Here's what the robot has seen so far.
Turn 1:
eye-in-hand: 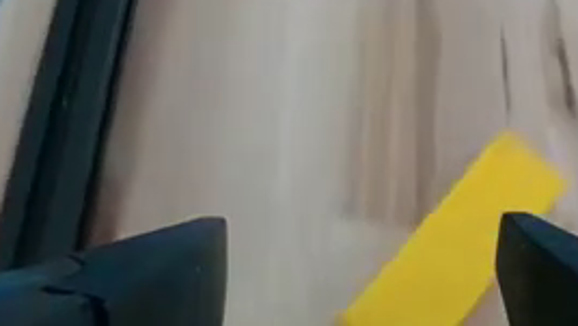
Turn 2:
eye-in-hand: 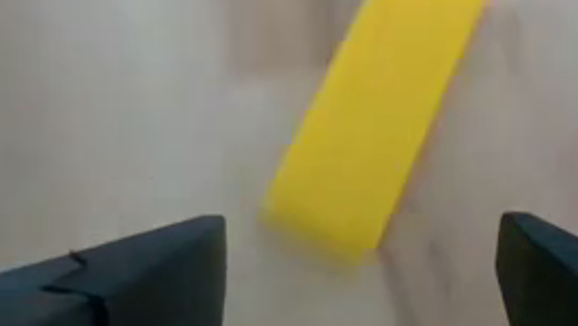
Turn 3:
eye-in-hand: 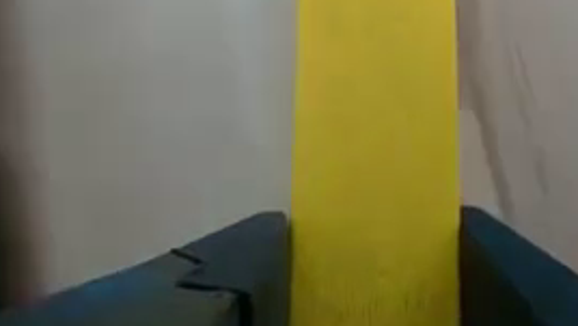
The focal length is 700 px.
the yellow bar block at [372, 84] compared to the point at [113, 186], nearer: the yellow bar block at [372, 84]
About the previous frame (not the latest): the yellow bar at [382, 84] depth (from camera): 5.6 inches
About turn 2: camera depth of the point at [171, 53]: 6.3 inches
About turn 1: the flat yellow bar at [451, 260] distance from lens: 7.3 inches
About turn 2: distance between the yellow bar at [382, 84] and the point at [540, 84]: 1.8 inches
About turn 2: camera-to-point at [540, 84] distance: 6.4 inches
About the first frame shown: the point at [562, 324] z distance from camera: 3.4 inches
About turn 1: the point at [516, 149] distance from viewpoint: 8.0 inches
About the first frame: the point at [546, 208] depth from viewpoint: 7.8 inches
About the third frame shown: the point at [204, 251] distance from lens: 3.5 inches
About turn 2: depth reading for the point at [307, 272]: 5.9 inches
